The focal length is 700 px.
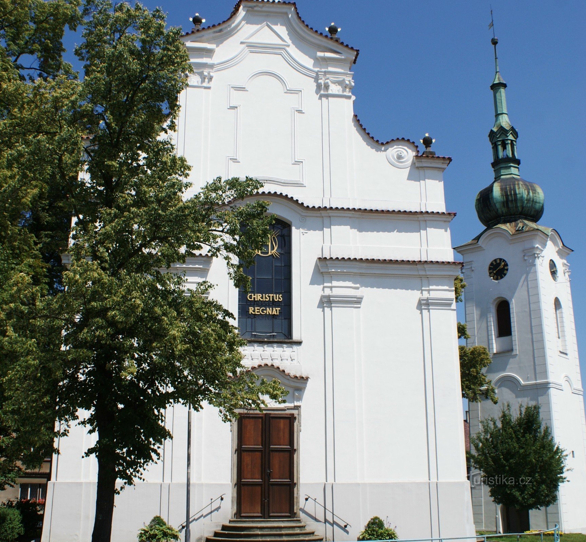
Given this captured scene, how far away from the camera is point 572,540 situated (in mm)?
23703

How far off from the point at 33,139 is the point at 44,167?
0.67 m

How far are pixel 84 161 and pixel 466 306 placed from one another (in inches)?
1047

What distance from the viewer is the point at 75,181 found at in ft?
40.0

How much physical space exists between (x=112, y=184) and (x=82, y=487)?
24.3 ft

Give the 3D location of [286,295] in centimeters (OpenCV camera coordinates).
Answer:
(-16, 62, 1769)

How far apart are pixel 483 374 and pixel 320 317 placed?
15.5 m

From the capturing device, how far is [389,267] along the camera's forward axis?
709 inches

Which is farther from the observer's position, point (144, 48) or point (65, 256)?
point (65, 256)

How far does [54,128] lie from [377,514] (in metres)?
10.9

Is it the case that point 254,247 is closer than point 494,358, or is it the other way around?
point 254,247

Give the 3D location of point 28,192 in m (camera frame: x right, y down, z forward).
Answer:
(-5.28, -1.58, 13.95)

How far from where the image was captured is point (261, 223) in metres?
12.0

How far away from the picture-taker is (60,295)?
34.4ft

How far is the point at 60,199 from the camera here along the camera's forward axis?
16453mm

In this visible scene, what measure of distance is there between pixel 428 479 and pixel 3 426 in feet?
31.6

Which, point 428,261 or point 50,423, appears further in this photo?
point 428,261

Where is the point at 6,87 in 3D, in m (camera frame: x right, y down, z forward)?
(-5.96, -3.82, 14.52)

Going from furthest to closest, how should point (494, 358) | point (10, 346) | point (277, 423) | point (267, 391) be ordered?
point (494, 358), point (277, 423), point (267, 391), point (10, 346)

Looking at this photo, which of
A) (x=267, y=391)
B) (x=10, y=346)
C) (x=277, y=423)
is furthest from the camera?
(x=277, y=423)

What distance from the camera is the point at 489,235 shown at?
34562 mm

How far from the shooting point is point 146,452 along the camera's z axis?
1102cm

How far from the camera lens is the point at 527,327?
1280 inches
